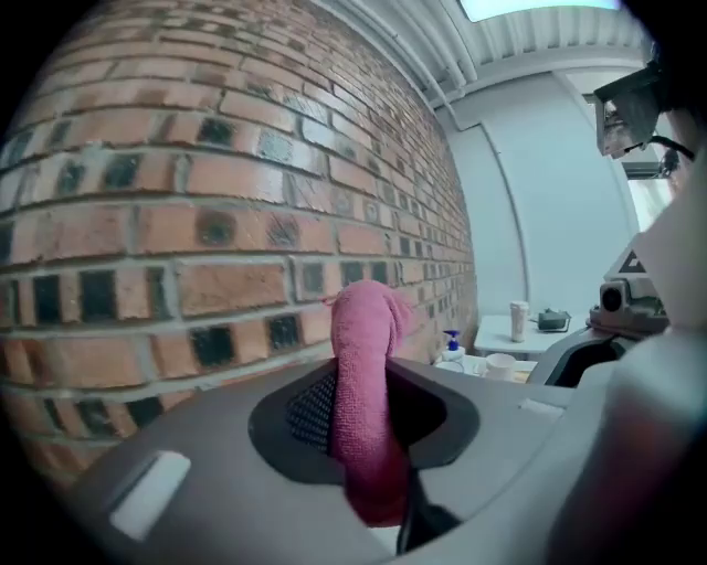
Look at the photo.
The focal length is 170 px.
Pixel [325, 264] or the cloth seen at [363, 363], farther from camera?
Pixel [325, 264] is the more distant one.
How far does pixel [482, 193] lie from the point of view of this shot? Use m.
1.058 m from the camera.
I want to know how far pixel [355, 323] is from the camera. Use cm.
Looks like 10.9 cm.
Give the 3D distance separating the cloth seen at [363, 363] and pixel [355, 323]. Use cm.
2.7 cm or so.
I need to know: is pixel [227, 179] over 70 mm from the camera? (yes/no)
Yes
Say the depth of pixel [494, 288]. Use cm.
That's 107.4 cm.
